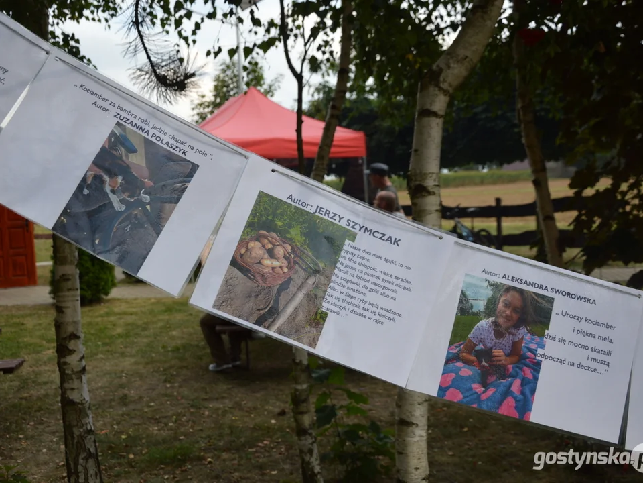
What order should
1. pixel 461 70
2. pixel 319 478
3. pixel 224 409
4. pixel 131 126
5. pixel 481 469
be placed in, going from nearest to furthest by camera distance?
pixel 131 126 → pixel 461 70 → pixel 319 478 → pixel 481 469 → pixel 224 409

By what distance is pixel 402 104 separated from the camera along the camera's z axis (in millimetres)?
6373

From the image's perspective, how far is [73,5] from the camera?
340 cm

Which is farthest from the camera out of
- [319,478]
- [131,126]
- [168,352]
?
[168,352]

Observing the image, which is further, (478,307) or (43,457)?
(43,457)

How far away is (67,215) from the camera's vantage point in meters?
1.94

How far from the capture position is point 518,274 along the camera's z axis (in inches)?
81.1

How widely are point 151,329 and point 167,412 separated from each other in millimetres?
3432

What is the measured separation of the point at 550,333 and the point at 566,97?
246cm

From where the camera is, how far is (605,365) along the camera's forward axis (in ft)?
6.69

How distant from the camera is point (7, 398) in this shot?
530 cm

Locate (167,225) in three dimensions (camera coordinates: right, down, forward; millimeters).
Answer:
(-479, -51, 1948)

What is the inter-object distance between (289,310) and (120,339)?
6147mm

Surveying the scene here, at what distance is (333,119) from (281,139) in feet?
15.4

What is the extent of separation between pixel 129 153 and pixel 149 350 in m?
5.46

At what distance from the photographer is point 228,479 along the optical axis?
3.71 meters

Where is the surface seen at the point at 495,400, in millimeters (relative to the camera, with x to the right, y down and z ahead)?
(556, 507, 2035)

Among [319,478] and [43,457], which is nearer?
[319,478]

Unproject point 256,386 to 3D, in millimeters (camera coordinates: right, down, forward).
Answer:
(-592, 1306, 5702)

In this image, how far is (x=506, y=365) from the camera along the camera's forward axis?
2064mm

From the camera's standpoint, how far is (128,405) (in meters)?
5.14

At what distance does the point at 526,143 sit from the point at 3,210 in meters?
9.80

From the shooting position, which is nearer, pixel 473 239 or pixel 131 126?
pixel 131 126
